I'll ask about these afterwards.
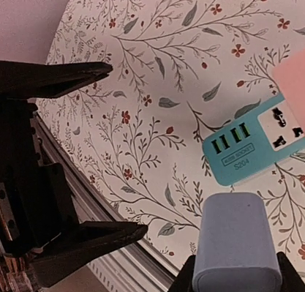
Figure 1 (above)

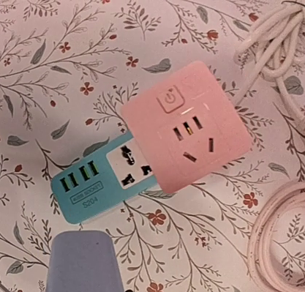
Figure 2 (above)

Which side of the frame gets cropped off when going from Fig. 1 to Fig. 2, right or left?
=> left
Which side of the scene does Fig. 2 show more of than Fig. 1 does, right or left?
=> right
